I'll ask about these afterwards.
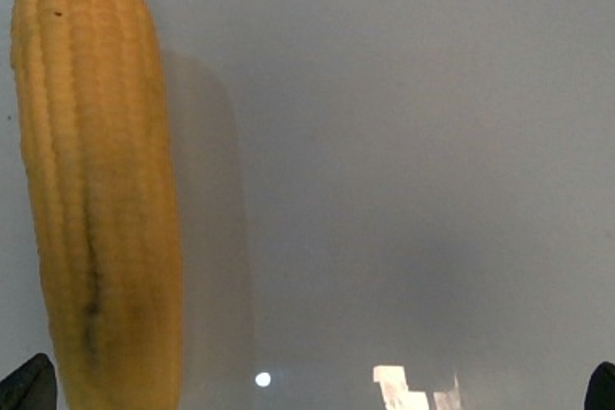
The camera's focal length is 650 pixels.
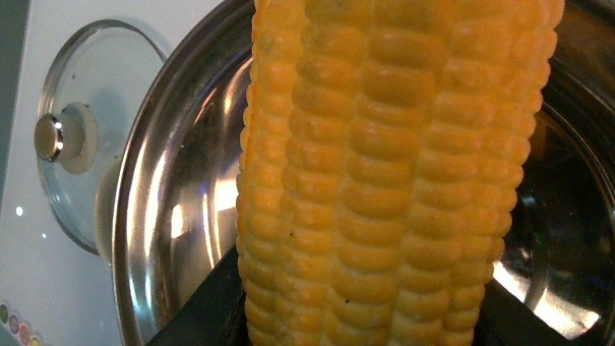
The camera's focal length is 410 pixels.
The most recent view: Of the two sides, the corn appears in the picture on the right.
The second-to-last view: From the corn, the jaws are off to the right as seen in the photo.
